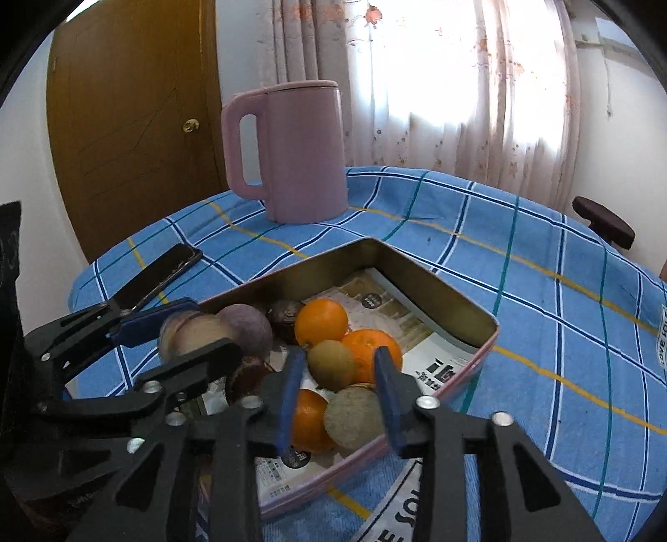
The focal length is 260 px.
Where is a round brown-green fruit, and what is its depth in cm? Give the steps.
Position in the image: (329, 358)
Edges: (311, 375), (352, 354)
Span in pixels = √((352 − 311)² + (375 − 354)²) = 46 px
Actual span ≈ 2.6 cm
Depth = focal length × actual span ÷ span in pixels = 260 × 2.6 ÷ 46 = 14.7 cm
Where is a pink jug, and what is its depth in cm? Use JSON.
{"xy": [299, 125], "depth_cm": 28.9}
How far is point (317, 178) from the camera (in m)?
0.341
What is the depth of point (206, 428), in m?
0.064
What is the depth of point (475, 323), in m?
0.163
